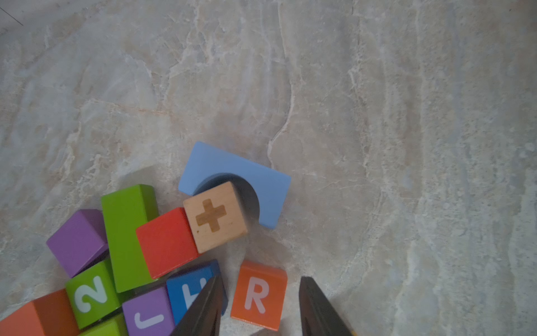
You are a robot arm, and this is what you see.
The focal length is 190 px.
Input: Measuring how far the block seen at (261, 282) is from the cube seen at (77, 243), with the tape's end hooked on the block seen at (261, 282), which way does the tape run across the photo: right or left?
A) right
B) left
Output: B
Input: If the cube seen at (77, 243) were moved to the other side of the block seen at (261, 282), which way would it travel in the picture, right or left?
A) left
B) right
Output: B
